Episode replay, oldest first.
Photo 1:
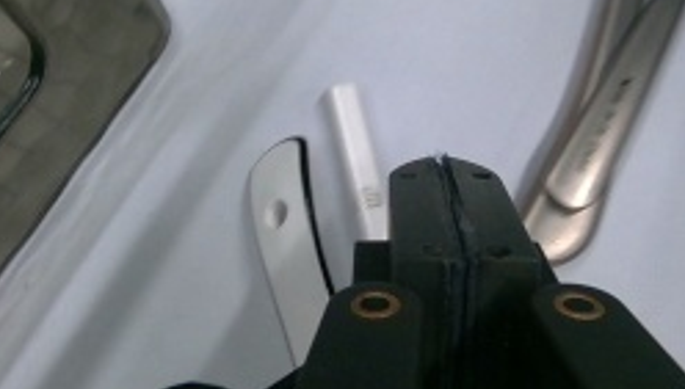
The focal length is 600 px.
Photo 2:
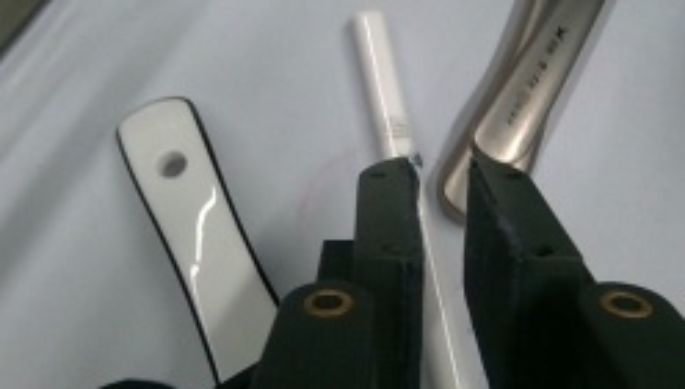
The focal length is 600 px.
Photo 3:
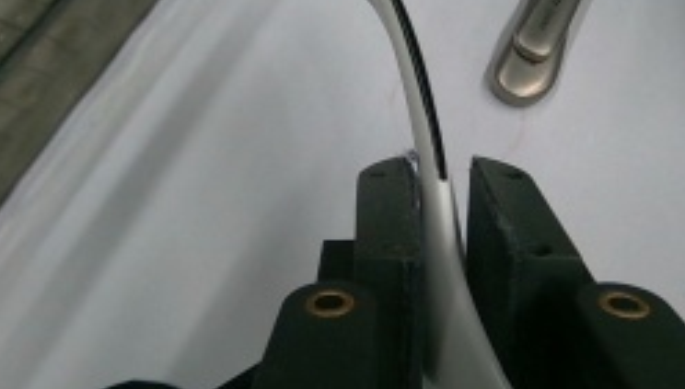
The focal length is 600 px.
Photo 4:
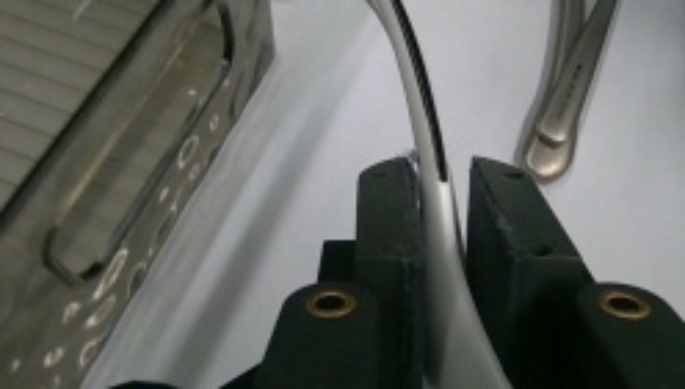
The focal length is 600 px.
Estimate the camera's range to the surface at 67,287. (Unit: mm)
The surface at 67,287 sits about 152 millimeters away.
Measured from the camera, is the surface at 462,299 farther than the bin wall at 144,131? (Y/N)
N
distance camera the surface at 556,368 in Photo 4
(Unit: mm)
About 76 millimeters.
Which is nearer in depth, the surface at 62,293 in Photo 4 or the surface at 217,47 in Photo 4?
The surface at 62,293 in Photo 4 is the nearer one.
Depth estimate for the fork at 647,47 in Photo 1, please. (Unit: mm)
The depth is 152 millimeters.
